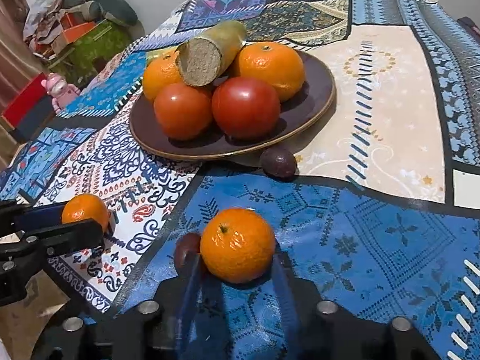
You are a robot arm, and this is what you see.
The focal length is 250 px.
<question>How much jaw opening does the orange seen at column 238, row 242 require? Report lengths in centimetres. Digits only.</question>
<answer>3.4</answer>
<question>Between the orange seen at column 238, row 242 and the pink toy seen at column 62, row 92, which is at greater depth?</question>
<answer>pink toy</answer>
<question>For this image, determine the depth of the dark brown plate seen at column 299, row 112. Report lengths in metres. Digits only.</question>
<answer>0.183</answer>
